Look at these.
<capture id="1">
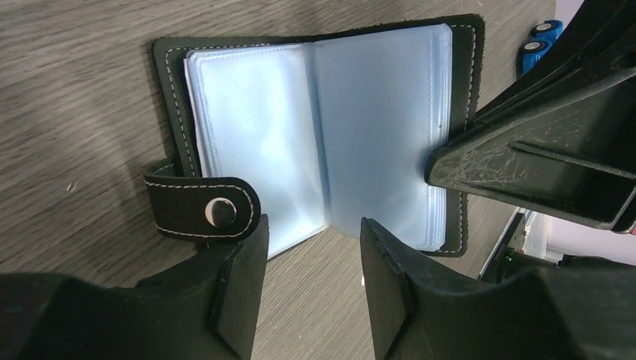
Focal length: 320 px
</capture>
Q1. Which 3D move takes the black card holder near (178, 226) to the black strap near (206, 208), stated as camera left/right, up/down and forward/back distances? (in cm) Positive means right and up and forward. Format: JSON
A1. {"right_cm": 1.1, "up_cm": 0.7, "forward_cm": -0.4}

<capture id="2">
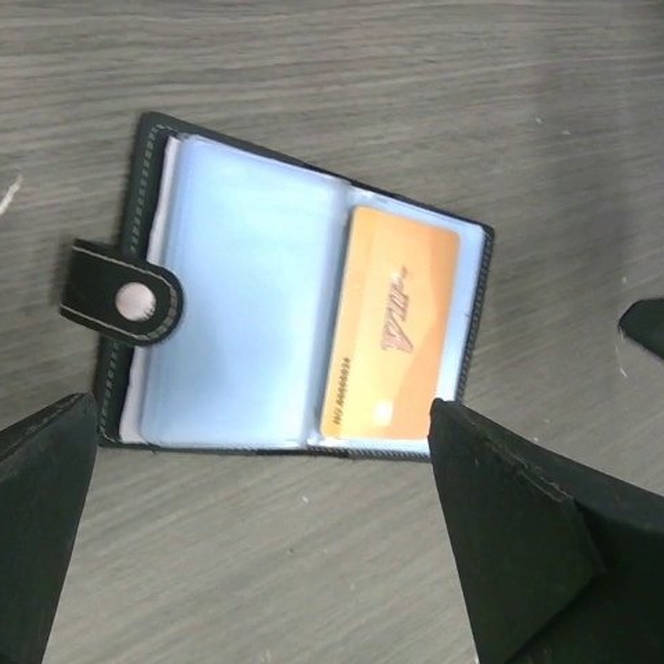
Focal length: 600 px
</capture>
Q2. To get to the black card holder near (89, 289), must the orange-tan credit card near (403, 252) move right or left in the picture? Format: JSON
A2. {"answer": "left"}

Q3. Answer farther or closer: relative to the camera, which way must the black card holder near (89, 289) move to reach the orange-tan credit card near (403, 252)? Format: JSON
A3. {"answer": "farther"}

